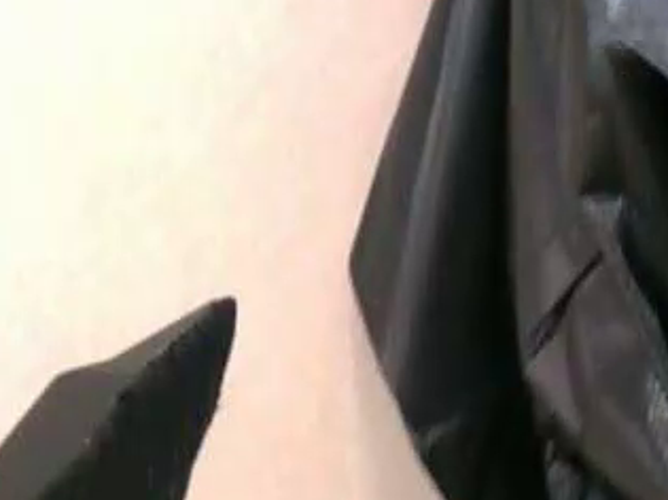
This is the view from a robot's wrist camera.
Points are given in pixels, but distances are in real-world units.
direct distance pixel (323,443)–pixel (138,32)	4.9 inches
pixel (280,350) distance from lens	10.0 inches
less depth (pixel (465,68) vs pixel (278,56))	Pixel (465,68)
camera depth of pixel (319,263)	9.9 inches
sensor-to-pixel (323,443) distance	10.3 inches
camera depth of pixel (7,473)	3.3 inches
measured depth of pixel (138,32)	9.3 inches
